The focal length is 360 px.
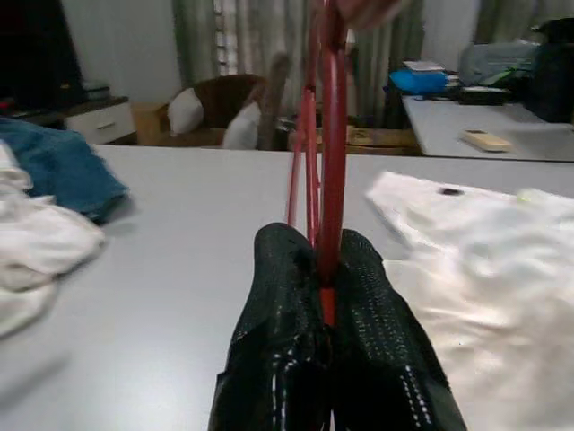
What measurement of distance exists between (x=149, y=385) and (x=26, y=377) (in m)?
0.096

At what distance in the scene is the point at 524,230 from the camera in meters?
0.240

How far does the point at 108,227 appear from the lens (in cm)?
49.1

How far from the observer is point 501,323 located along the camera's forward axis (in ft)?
0.684

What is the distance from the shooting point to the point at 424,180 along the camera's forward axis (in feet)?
1.945

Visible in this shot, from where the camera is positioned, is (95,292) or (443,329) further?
(95,292)

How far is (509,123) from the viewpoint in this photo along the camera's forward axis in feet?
2.951

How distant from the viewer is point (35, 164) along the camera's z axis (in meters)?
0.494

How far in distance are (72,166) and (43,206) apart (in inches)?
2.81

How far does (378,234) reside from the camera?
0.446 metres

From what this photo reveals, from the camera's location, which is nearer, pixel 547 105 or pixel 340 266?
pixel 340 266

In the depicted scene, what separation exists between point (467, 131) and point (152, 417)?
2.616 ft

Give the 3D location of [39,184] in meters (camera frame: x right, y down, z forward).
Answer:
(-0.319, -0.035, 0.476)

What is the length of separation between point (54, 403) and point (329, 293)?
274mm

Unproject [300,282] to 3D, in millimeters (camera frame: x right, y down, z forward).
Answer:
(3, 13, 68)

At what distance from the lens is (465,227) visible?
0.279m

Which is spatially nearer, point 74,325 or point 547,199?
point 74,325

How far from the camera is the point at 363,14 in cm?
6.1

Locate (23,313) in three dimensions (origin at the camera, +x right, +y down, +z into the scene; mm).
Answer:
(-228, 89, 319)

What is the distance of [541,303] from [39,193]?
539 mm

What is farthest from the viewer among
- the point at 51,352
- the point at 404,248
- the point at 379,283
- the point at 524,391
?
the point at 404,248

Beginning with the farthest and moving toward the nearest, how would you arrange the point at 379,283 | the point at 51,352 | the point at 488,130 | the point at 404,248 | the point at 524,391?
the point at 488,130 → the point at 404,248 → the point at 51,352 → the point at 524,391 → the point at 379,283

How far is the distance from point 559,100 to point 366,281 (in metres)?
1.060
